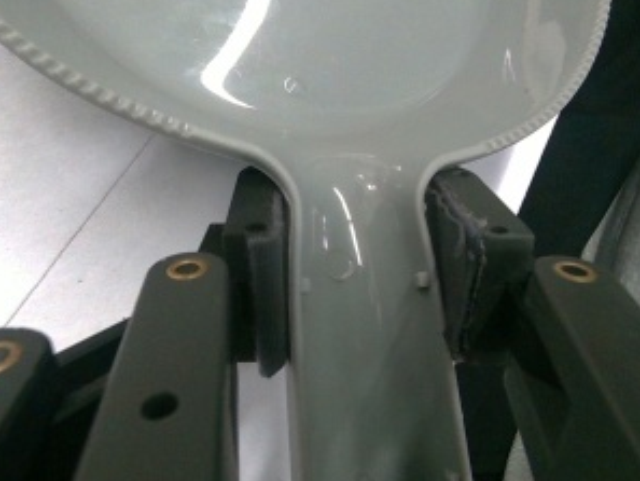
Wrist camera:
point 123,385 vs point 134,234 nearer:
Point 123,385
point 628,46 depth:
29.6 cm
distance from camera to point 313,456:
7.8 cm
closer to viewer point 102,87 vs point 539,113:
Point 102,87
point 26,186 depth from viewpoint:
10.9 cm
